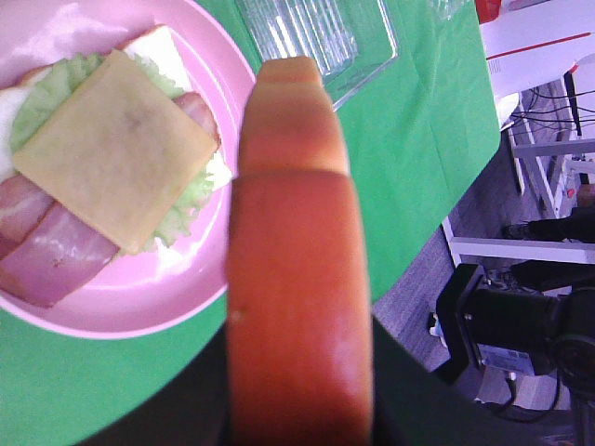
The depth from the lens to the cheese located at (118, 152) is 24.9 cm.
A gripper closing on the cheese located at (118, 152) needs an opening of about 7.7 cm.
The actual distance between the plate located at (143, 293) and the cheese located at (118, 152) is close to 8.8 cm.
